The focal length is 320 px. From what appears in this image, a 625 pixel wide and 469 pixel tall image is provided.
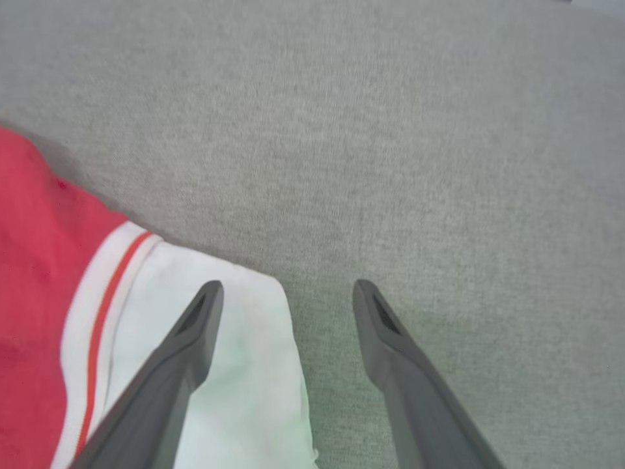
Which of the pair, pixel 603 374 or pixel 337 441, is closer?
pixel 337 441

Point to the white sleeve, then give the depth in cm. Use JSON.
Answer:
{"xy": [253, 384], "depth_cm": 12.8}

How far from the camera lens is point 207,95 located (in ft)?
0.606

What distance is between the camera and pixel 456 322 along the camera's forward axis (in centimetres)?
16.4

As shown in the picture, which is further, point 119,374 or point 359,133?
point 359,133

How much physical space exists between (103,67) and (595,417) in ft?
1.071

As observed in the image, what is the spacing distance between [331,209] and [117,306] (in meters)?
0.109

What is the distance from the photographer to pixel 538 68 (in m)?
0.232

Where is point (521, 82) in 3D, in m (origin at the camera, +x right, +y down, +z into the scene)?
(0.138, -0.101, 0.224)

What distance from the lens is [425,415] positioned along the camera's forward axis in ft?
0.217

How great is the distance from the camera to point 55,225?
0.129m

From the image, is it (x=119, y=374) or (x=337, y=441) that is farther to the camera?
(x=337, y=441)

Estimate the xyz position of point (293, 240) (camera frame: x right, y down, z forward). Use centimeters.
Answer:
(-1.0, 0.3, 16.3)

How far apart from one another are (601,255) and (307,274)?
0.536 feet

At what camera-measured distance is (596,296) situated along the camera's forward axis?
18.0 cm

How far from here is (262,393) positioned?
5.06 inches

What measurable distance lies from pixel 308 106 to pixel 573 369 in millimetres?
193

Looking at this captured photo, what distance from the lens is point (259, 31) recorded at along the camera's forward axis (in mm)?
209
